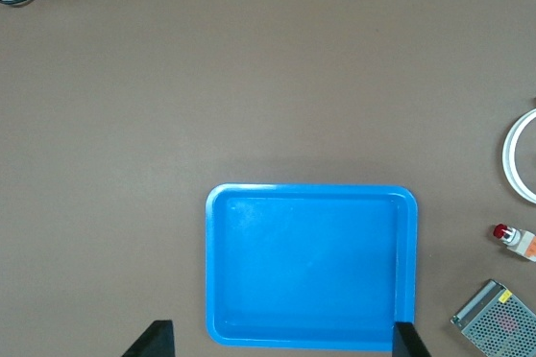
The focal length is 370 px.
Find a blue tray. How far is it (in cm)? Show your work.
Pixel: (310, 262)
Endpoints: (206, 265), (414, 268)
Span in pixels = √((414 − 206)² + (268 − 265)²) = 208 px
Actual span ≈ 33.1 cm
Distance = focal length × actual span / span in pixels = 370 × 33.1 / 208 = 58.9 cm
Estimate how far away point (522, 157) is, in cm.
60.1
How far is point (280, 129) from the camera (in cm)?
61.3
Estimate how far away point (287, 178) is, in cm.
61.6
